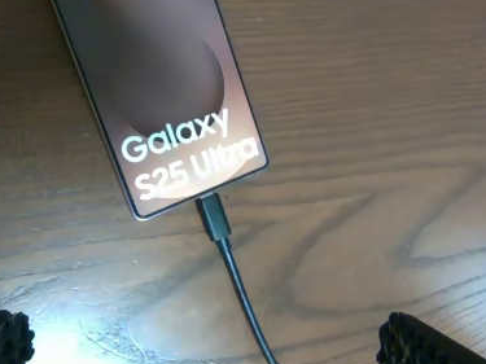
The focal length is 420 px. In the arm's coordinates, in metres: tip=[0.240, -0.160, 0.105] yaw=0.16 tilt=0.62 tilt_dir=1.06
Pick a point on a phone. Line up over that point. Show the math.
Phone: pixel (157, 73)
Where the gripper would land: (103, 262)
Error right in the picture ~ 0.022 m
Error up in the picture ~ 0.091 m
Picture right, in the arm's axes = (cos(yaw), sin(yaw)) = (cos(0.16), sin(0.16)) = (0.987, 0.159)
Picture up, in the arm's axes = (-sin(yaw), cos(yaw)) = (-0.159, 0.987)
Move = error right * picture right + error up * picture up = 0.022 * (0.987, 0.159) + 0.091 * (-0.159, 0.987) = (0.007, 0.093) m
Goal = tip + move = (0.240, -0.160) + (0.007, 0.093) = (0.247, -0.067) m
Length of the move = sqrt(0.007**2 + 0.093**2) = 0.093 m
Lined up before the move (within 0.02 m)? 0.093 >= 0.02, so no
